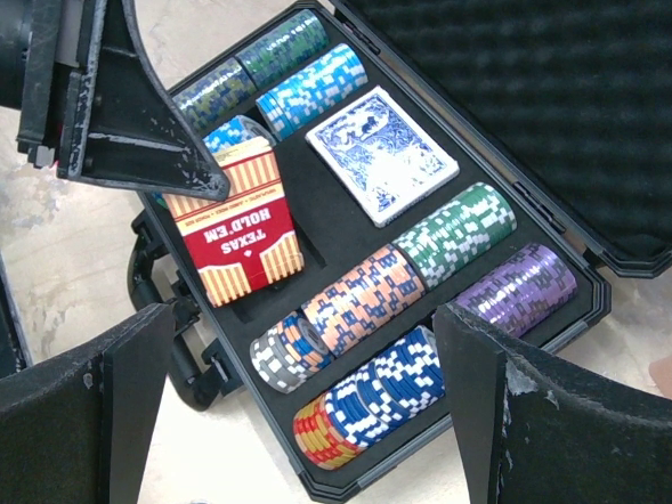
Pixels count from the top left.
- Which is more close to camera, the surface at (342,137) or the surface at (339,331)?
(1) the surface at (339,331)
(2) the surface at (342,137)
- (1) the surface at (339,331)
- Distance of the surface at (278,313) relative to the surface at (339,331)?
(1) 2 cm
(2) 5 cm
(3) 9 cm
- (2) 5 cm
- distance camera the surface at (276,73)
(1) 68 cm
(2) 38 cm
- (2) 38 cm
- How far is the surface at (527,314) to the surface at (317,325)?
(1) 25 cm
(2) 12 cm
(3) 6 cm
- (2) 12 cm
